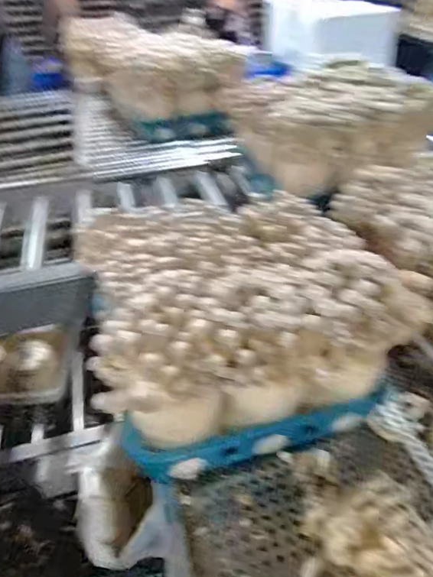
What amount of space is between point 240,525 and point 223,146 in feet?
4.91

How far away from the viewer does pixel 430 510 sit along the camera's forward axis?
2.261 ft

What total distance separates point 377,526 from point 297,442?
8.17 inches

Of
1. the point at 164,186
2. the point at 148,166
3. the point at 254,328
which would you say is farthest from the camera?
the point at 148,166

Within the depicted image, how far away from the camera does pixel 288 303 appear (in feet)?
2.03

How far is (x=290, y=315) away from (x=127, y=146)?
1.63 meters

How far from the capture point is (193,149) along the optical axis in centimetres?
188.6

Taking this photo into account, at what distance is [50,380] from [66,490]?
0.38m

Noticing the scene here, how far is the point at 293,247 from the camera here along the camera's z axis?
30.60 inches

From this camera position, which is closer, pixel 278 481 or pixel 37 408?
pixel 278 481

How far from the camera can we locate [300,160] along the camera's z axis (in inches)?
47.01

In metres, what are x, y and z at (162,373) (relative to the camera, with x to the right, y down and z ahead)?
(-0.066, 0.104, 0.551)

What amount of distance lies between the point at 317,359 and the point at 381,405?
1.110ft

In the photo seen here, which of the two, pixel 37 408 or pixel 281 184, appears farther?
pixel 37 408

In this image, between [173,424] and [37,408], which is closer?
[173,424]

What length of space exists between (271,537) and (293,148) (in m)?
0.91

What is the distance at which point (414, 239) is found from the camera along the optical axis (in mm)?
807

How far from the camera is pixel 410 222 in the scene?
2.722 feet

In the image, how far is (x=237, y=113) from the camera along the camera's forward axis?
57.18 inches

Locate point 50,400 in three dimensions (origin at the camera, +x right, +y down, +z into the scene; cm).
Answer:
(-57.0, 38.6, 155.6)

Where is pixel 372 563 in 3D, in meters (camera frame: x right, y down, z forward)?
(0.192, 0.340, 0.549)

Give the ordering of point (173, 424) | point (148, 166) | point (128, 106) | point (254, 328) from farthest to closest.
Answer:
point (128, 106), point (148, 166), point (173, 424), point (254, 328)

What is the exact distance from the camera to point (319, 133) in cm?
114.4
